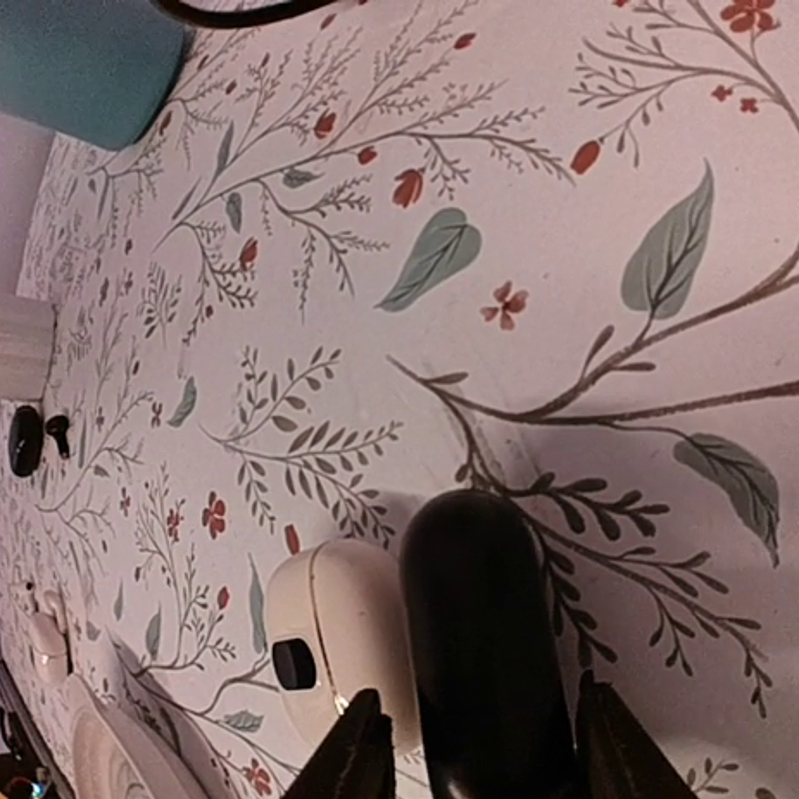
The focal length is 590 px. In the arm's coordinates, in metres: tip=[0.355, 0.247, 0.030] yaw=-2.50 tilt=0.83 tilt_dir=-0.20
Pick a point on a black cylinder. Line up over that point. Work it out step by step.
Black cylinder: at (497, 737)
Spot straight below the gripper: (483, 712)
Error right in the image ≈ 0.009 m
Error up in the image ≈ 0.000 m
Image right, in the arm's axes = (cos(yaw), sin(yaw)) = (cos(-2.50), sin(-2.50)) = (-0.801, -0.598)
Image up, in the arm's axes = (-sin(yaw), cos(yaw)) = (0.598, -0.801)
Move = error right × image right + error up × image up = 0.009 × (-0.801, -0.598) + 0.000 × (0.598, -0.801) = (-0.007, -0.005) m
Goal = tip + move = (0.355, 0.247) + (-0.007, -0.005) = (0.348, 0.242) m
Length of the move = √((-0.007)² + (-0.005)²) = 0.009 m
Lined up already (within 0.02 m)? 0.009 < 0.02, so yes
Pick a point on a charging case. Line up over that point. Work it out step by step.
Charging case: at (337, 634)
Spot straight below the gripper: (483, 712)
Error right in the image ≈ -0.038 m
Error up in the image ≈ 0.009 m
Image right, in the arm's axes = (cos(yaw), sin(yaw)) = (cos(-2.50), sin(-2.50)) = (-0.801, -0.598)
Image up, in the arm's axes = (-sin(yaw), cos(yaw)) = (0.598, -0.801)
Move = error right × image right + error up × image up = -0.038 × (-0.801, -0.598) + 0.009 × (0.598, -0.801) = (0.036, 0.016) m
Goal = tip + move = (0.355, 0.247) + (0.036, 0.016) = (0.391, 0.263) m
Length of the move = √(0.036² + 0.016²) = 0.039 m
Lined up already (within 0.02 m)? 0.039 ≥ 0.02, so no
